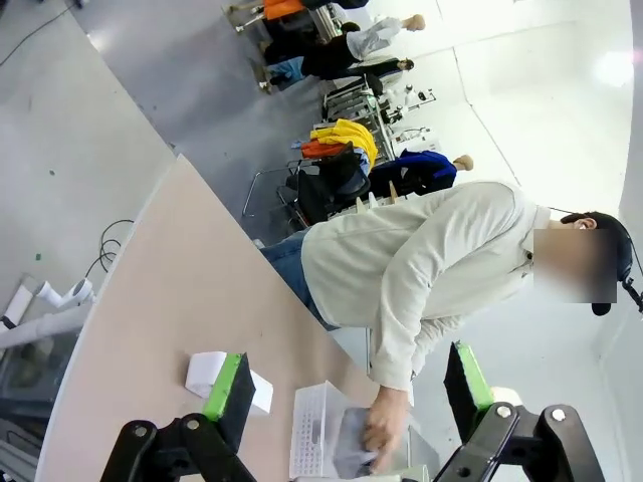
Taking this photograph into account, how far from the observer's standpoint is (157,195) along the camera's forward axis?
19.88 inches

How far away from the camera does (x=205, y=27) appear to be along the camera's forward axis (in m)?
2.497

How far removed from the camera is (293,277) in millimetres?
955

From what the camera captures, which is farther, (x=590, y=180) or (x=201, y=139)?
(x=590, y=180)

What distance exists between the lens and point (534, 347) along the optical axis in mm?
2648

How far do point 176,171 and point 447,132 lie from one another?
4600 mm

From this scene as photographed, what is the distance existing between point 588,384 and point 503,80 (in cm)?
402.5

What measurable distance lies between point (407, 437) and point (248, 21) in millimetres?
3868

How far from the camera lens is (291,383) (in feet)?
2.373

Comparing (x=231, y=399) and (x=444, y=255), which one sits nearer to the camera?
(x=231, y=399)

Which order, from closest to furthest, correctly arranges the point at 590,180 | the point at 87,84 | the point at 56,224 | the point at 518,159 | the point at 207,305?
the point at 207,305 < the point at 56,224 < the point at 87,84 < the point at 590,180 < the point at 518,159

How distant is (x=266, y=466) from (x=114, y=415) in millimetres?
325

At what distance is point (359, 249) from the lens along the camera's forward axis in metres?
0.888

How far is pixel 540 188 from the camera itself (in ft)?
10.873

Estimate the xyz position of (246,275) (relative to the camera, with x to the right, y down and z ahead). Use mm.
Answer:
(-142, 56, 683)

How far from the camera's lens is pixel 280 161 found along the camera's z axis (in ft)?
10.478

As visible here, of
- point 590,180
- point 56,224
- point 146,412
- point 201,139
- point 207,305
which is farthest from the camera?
point 590,180

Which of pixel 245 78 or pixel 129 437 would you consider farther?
pixel 245 78

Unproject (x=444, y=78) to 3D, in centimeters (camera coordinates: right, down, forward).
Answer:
(172.8, -235.2, 454.5)

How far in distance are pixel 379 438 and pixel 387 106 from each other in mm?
4541

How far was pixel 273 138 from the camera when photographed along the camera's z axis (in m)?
3.194

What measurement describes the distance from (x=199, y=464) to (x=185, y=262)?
0.488 m

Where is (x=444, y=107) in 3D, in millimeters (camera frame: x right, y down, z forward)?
(1792, -2016, 4841)
